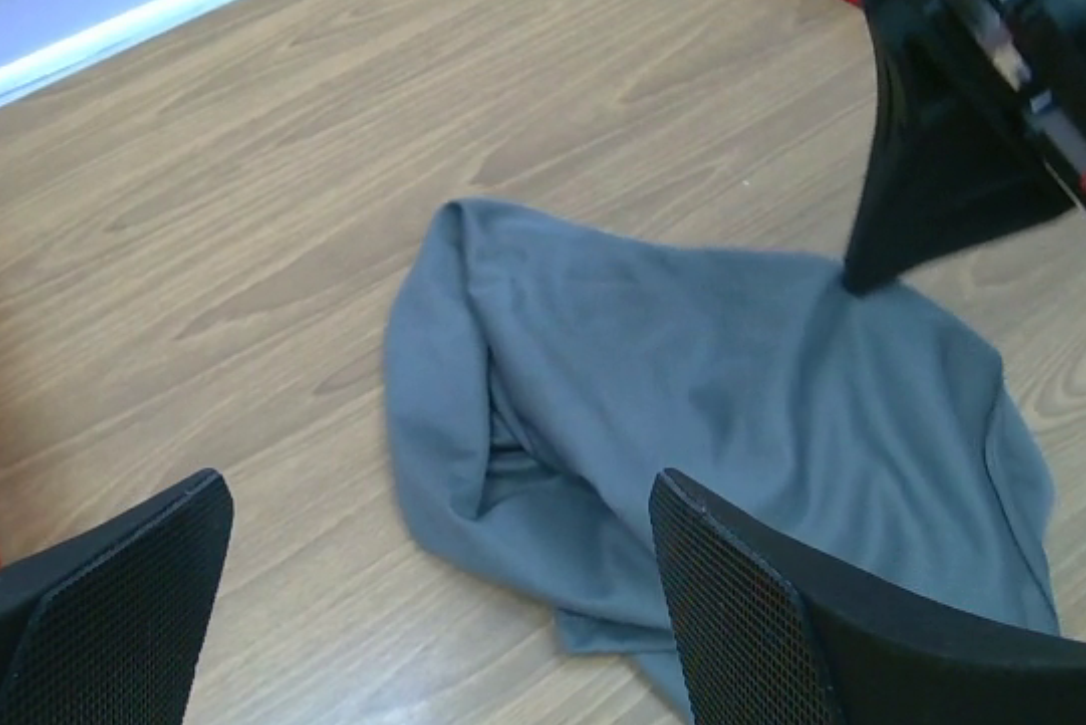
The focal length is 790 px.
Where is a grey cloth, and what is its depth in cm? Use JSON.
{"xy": [569, 360], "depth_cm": 36.6}
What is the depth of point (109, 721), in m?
0.100
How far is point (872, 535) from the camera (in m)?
0.306
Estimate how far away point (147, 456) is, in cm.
39.7
